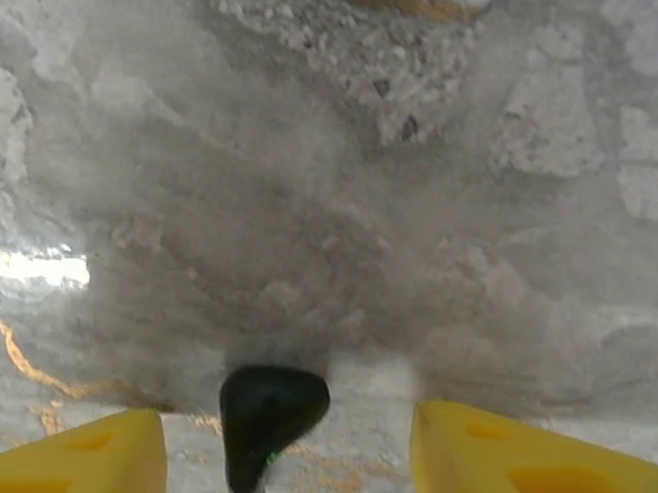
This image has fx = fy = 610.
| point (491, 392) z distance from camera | 10 cm |
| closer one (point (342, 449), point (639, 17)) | point (639, 17) |
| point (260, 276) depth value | 9 cm |
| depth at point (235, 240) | 9 cm |
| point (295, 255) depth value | 9 cm |
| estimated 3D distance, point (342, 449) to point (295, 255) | 4 cm |
